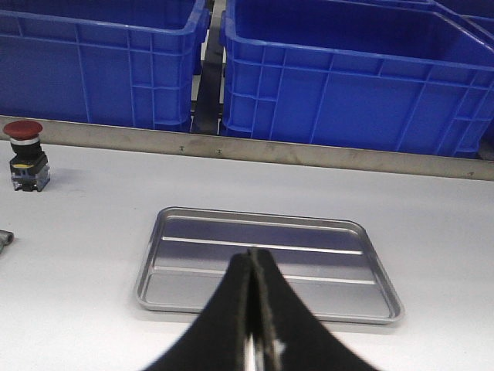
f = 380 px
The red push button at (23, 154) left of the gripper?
yes

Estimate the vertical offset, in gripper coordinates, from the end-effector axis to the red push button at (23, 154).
down by 58 mm

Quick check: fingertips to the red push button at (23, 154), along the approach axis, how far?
314 mm

